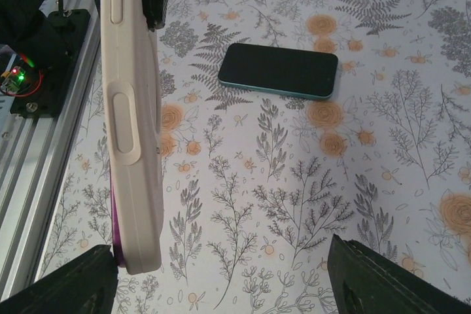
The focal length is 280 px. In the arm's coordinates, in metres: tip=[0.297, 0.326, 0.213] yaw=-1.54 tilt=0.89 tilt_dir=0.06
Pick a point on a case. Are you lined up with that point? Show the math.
Case: pixel (134, 131)
Going straight down, the gripper lands at: (241, 281)
Gap right in the image ≈ -0.029 m
Gap up in the image ≈ 0.037 m
Image right, in the arm's axes = (cos(yaw), sin(yaw)) = (cos(-1.54), sin(-1.54)) = (0.031, -1.000)
Image up, in the arm's axes = (-sin(yaw), cos(yaw)) = (1.000, 0.031)
Move = gap right * image right + gap up * image up = -0.029 * (0.031, -1.000) + 0.037 * (1.000, 0.031) = (0.036, 0.030) m
Goal = tip + move = (0.297, 0.326) + (0.036, 0.030) = (0.333, 0.356) m
Distance to move = sqrt(0.036^2 + 0.030^2) = 0.047 m
Lined up (within 0.02 m)? 0.047 >= 0.02, so no
